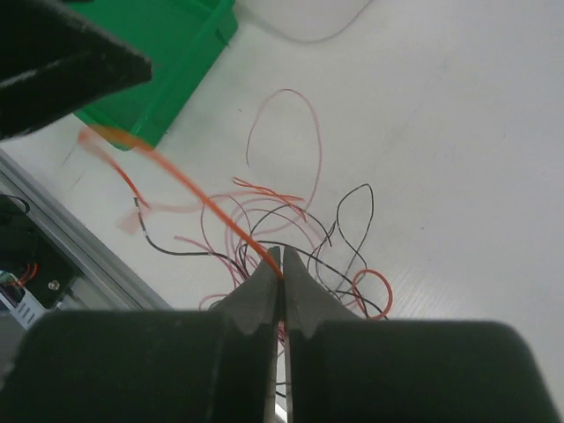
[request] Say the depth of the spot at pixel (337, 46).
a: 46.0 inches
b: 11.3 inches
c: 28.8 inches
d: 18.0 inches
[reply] d
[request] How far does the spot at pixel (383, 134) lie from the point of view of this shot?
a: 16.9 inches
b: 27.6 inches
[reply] a
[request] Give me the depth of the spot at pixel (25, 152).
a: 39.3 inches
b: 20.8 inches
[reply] b
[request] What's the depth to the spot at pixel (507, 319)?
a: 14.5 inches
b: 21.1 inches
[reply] a
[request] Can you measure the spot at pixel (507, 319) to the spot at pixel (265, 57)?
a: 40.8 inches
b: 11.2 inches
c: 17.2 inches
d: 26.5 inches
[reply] c
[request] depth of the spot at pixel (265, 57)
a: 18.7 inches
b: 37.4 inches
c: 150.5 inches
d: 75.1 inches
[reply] a
